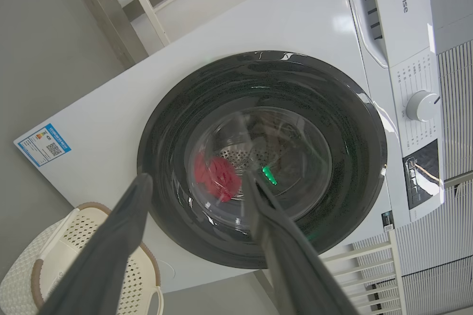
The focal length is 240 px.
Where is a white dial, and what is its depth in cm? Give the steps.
Pixel: (421, 106)
Opposite edges: (417, 120), (426, 91)
Apparent size = √((426 - 417)² + (120 - 91)²) = 30 px
Physical size ≈ 5.0 cm
Distance = focal length · physical size / apparent size = 240 · 5.0 / 30 = 40.0 cm
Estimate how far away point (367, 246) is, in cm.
145.8
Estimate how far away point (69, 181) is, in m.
0.52
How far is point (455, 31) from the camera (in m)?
1.03
